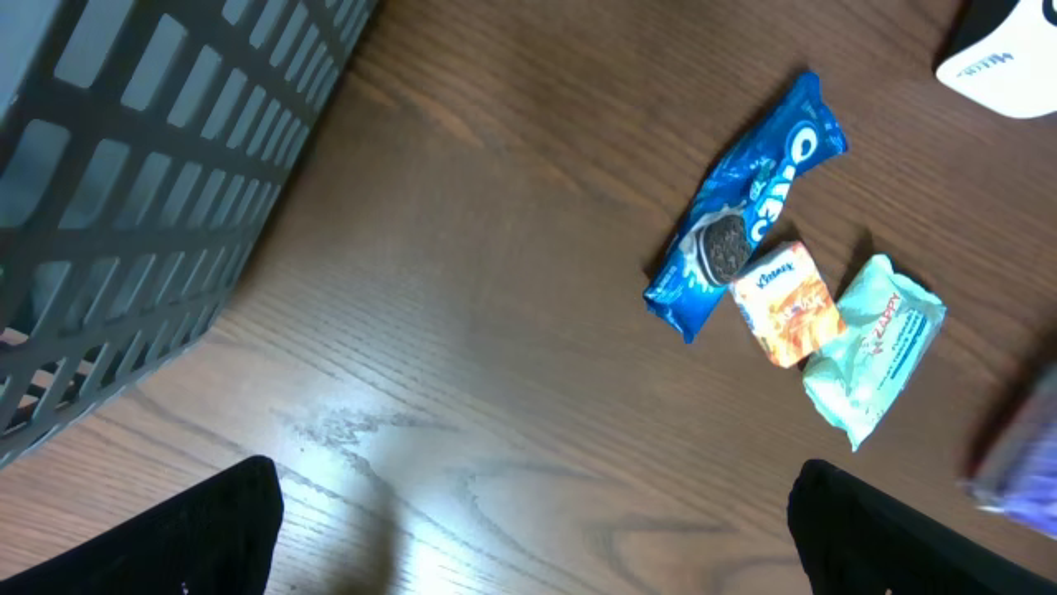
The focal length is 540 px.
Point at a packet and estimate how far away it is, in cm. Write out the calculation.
Pixel: (798, 138)
Endpoints: (656, 312), (824, 104)
Span in the image = √((824 − 656)² + (312 − 104)²) = 267 px
Actual span ≈ 17.4 cm
Depth = focal length × actual span / span in the image = 540 × 17.4 / 267 = 35.2 cm
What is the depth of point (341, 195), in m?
0.349
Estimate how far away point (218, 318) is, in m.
0.346
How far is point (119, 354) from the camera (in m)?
0.219
